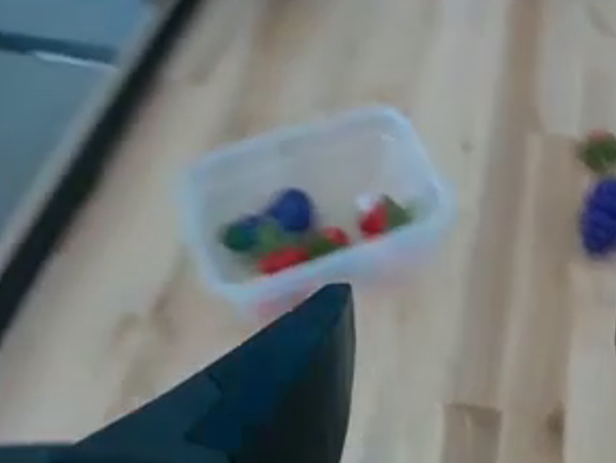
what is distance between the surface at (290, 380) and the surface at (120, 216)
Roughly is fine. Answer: 21 inches
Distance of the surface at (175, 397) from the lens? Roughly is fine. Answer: 3 inches
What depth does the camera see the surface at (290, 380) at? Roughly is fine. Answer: 3 inches
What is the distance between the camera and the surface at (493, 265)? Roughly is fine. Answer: 21 inches
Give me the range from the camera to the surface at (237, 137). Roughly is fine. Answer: 25 inches
